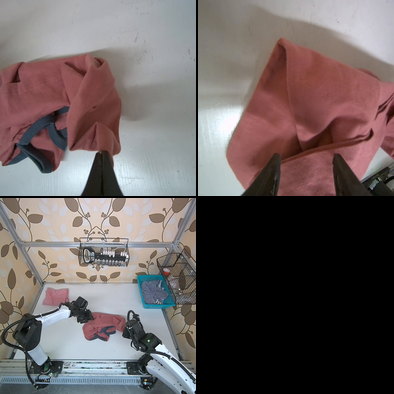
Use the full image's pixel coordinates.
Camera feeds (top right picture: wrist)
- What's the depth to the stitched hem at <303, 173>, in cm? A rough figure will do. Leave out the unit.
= 10
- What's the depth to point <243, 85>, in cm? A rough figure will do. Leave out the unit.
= 12
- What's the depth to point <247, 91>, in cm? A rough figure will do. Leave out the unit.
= 12
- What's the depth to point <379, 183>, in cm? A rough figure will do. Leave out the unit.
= 34
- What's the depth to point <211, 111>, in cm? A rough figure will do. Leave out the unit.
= 12
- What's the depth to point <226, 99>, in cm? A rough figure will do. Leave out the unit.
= 12
